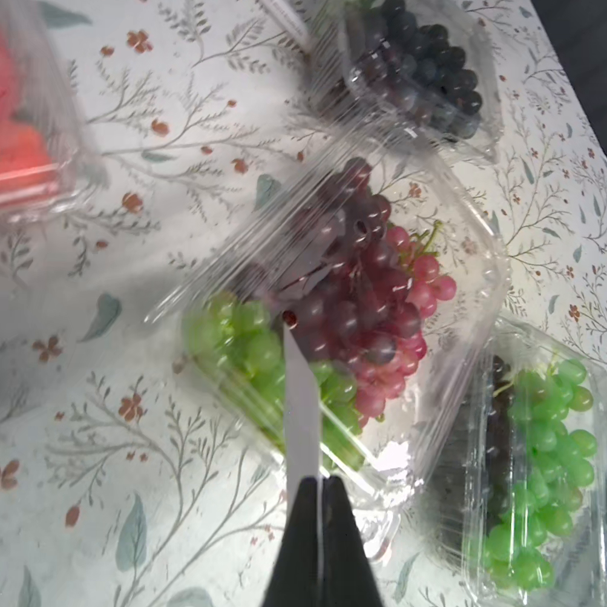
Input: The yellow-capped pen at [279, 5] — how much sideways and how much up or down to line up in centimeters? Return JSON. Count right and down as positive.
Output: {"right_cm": -3.1, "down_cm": -11.6}
